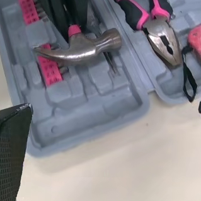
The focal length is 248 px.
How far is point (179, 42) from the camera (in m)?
0.251
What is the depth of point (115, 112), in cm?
23.3
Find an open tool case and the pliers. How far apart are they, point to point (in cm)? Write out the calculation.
Open tool case: pixel (85, 117), depth ≈ 23.8 cm
Pliers: pixel (162, 33), depth ≈ 24.9 cm
Gap across the image ≈ 11.3 cm
Depth gap = 24.9 - 23.8 = 1.1 cm
Distance = √(gap across the image² + depth gap²) = √(11.3² + 1.1²) = 11.4 cm
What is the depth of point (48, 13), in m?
0.211
